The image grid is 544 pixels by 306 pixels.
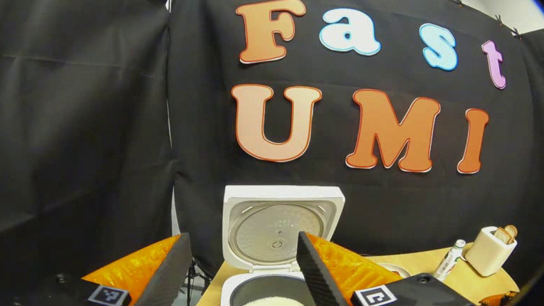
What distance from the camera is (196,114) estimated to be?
0.869 meters

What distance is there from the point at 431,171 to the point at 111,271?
3.136 ft

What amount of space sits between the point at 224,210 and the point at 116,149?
452 millimetres

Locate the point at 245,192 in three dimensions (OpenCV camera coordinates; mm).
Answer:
(-45, 78, 386)

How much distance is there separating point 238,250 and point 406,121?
0.717 m

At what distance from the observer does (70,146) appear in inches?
15.20

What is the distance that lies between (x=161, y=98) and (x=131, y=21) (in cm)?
38.2

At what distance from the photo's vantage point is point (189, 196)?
95.4 centimetres

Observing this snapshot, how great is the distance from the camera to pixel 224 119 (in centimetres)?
86.2

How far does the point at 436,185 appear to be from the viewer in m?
0.730

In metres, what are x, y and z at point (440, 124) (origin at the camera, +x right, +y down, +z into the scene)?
(0.655, -0.109, 0.693)

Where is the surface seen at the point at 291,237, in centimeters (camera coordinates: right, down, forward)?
(4.5, 20.1, 44.8)

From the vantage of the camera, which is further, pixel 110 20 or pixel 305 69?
pixel 305 69

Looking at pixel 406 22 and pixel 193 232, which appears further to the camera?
pixel 193 232

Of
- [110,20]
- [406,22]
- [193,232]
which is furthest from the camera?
[193,232]

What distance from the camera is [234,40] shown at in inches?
30.70

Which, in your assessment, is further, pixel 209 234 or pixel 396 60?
pixel 209 234

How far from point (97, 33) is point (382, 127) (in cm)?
97.9

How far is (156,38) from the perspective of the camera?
725 mm

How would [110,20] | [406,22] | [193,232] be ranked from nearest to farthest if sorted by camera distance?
[110,20] < [406,22] < [193,232]

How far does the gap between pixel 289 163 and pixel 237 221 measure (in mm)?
438

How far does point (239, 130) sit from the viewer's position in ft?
2.728

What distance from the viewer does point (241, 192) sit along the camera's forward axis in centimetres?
38.6
